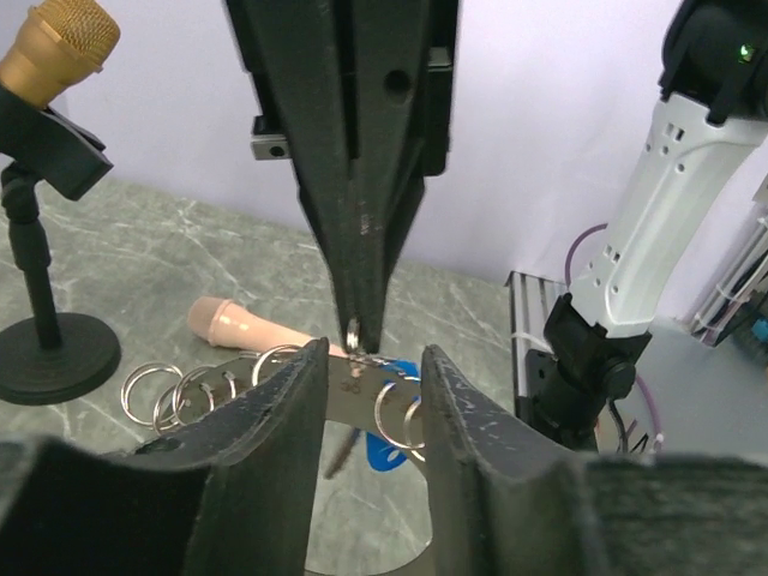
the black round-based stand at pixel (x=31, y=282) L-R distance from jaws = Left 29.4cm.
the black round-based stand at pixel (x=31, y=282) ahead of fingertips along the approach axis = 18.7cm.
